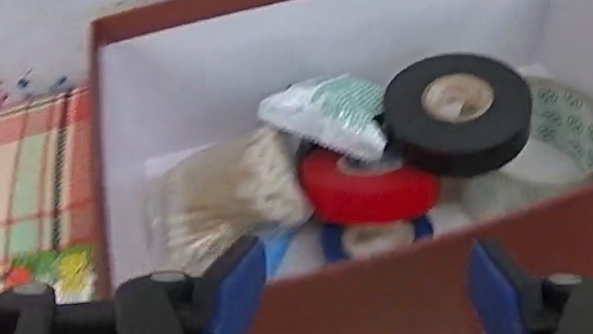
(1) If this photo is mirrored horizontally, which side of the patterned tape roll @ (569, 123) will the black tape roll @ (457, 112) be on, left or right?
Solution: right
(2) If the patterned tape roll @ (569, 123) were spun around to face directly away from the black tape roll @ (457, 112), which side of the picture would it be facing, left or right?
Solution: right
